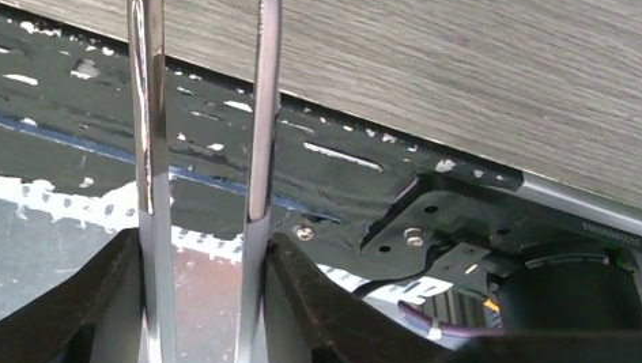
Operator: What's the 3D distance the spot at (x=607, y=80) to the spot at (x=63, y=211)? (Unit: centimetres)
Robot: 25.7
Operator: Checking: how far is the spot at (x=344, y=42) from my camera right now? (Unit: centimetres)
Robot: 22.0
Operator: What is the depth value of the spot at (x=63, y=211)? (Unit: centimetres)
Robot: 30.1
